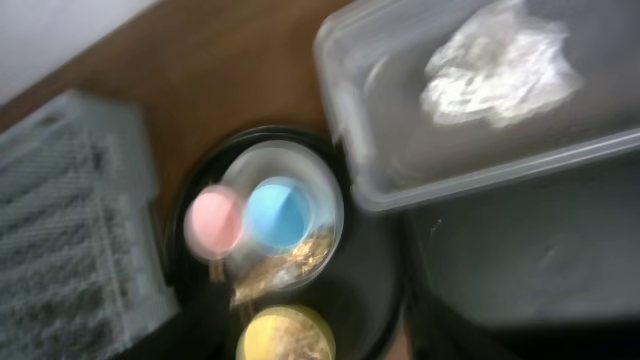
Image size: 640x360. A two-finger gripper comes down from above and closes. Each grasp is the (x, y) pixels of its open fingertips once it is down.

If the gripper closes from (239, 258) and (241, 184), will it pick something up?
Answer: Yes

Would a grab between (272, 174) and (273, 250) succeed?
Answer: Yes

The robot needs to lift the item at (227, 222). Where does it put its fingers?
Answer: [[251, 181], [257, 252]]

